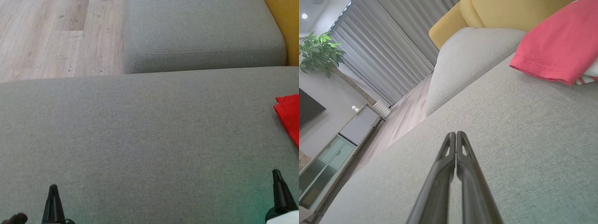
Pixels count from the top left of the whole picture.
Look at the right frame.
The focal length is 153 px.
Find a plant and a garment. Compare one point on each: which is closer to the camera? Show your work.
Plant: at (319, 52), depth ≈ 260.8 cm
Garment: at (570, 43), depth ≈ 18.5 cm
Compare the depths: 18.5 < 260.8
Closer: garment
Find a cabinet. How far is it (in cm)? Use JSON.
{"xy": [320, 167], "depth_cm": 184.9}
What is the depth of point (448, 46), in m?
1.640
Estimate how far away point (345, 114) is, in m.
2.867
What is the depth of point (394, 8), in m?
3.048
